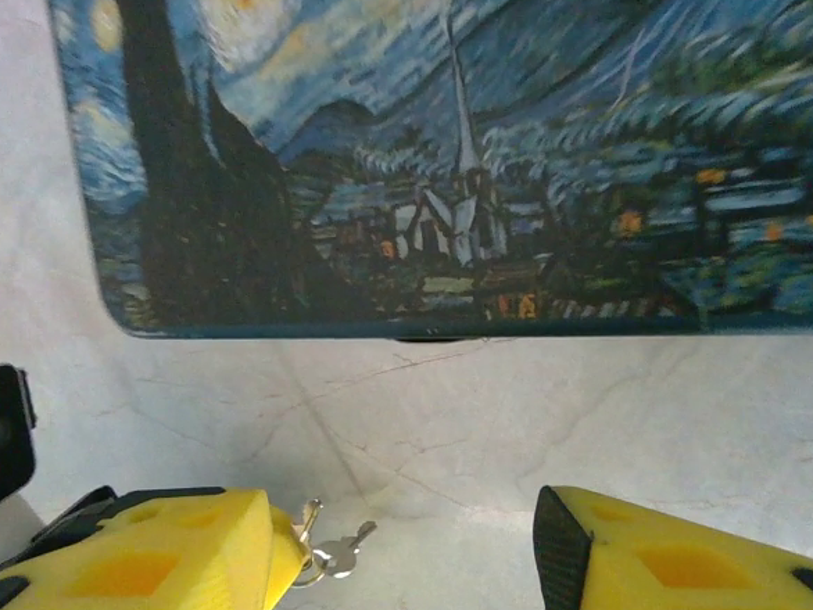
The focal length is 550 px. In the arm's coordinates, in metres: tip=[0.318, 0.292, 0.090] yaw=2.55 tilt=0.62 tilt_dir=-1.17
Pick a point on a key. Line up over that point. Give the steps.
Key: at (337, 552)
Where the gripper would land: (537, 400)
Offset right in the image ≈ -0.058 m
Offset up in the image ≈ -0.055 m
Image right, in the arm's axes = (cos(yaw), sin(yaw)) = (cos(2.55), sin(2.55)) = (-0.830, 0.558)
Image up, in the arm's axes = (-sin(yaw), cos(yaw)) = (-0.558, -0.830)
Move = offset right × image right + offset up × image up = -0.058 × (-0.830, 0.558) + (-0.055) × (-0.558, -0.830) = (0.079, 0.013) m
New position = tip + move = (0.318, 0.292) + (0.079, 0.013) = (0.397, 0.305) m
Distance to move = √(0.079² + 0.013²) = 0.080 m
Already lined up (within 0.02 m)? 0.080 ≥ 0.02, so no
